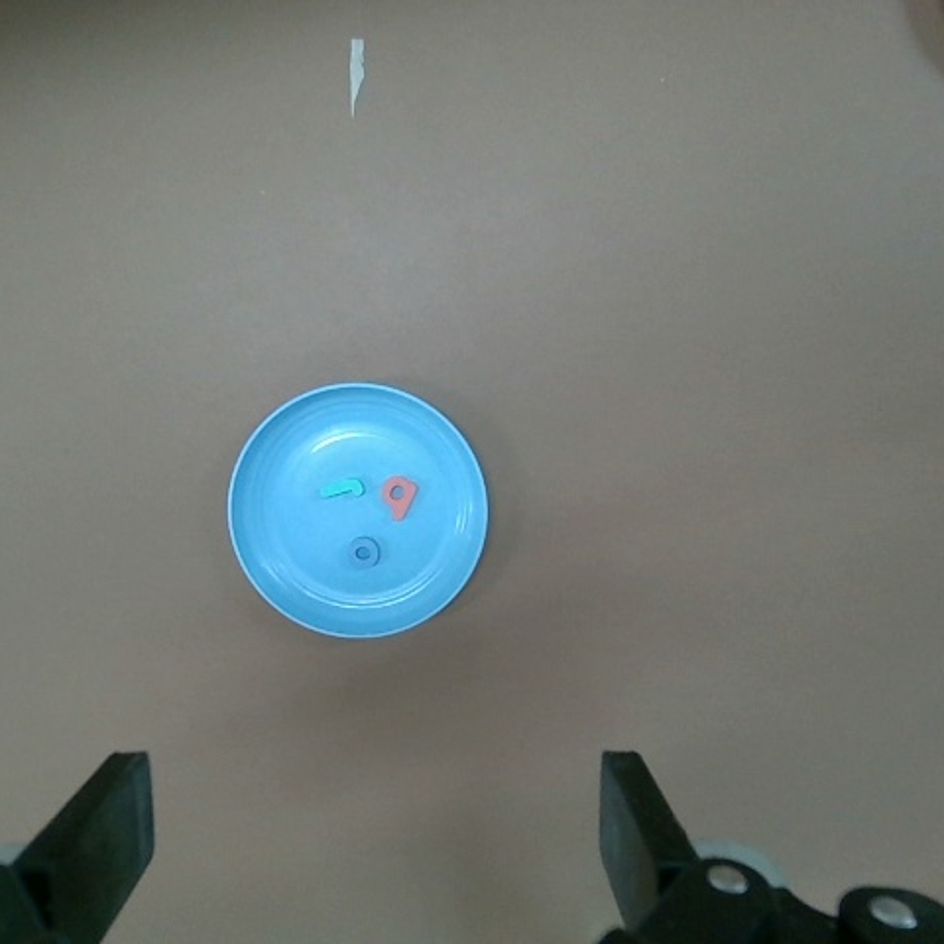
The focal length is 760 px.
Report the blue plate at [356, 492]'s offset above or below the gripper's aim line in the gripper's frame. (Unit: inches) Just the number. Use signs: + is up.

0.6

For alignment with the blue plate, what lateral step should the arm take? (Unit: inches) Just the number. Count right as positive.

-1.8

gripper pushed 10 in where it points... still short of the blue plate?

yes

